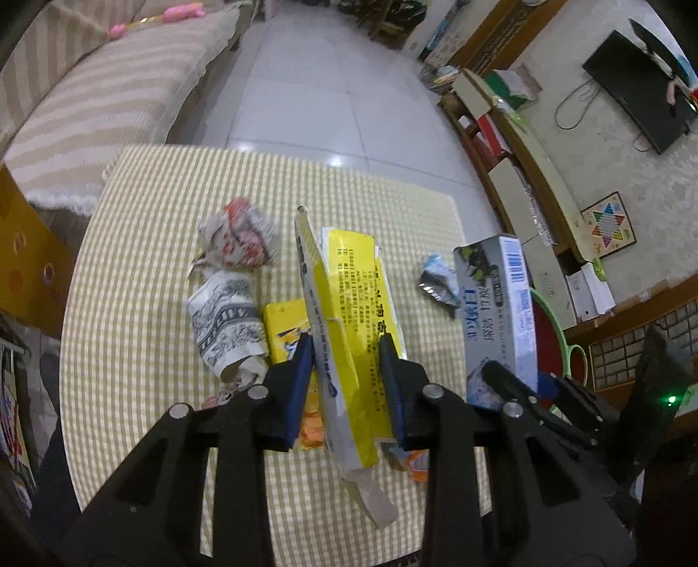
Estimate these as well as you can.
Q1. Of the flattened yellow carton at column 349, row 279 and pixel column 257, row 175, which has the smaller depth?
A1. the flattened yellow carton at column 349, row 279

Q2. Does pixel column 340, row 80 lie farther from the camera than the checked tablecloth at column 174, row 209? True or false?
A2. true

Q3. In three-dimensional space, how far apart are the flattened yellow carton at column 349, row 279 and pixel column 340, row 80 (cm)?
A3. 172.0cm

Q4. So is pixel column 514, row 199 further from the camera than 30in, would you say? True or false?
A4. true

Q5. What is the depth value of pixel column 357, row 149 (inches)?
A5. 43.5in

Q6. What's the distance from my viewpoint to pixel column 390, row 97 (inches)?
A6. 58.0in

